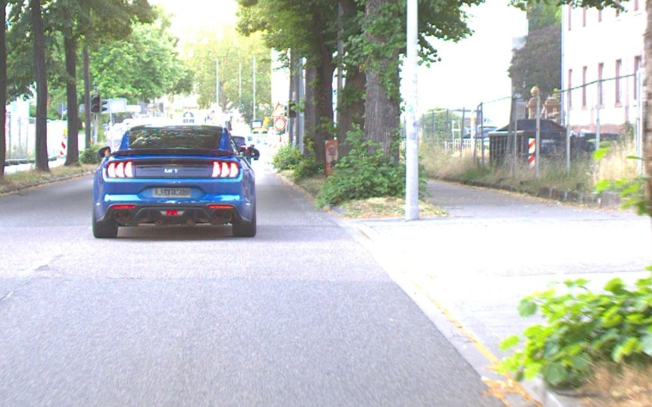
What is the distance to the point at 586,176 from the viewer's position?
38220 mm

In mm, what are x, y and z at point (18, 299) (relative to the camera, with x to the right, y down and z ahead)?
(-2374, 737, 15906)

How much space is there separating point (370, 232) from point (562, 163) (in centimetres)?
1721

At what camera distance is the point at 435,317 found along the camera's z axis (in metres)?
15.0

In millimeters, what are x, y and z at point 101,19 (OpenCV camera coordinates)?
(-8101, -6614, 74219)

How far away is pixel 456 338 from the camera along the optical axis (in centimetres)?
1356

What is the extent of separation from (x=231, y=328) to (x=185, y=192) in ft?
29.4

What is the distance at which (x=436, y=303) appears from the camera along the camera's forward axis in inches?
635

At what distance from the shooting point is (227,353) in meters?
12.7

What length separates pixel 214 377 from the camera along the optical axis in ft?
37.7

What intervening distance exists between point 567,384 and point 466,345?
10.7 feet

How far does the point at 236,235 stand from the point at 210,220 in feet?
2.94

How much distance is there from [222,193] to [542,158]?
2781 cm

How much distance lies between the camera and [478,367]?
1209 cm

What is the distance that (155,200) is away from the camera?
22946mm

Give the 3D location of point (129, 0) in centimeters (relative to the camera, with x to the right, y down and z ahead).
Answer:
(-720, -740, 7514)

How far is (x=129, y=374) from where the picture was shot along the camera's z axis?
11.6 m
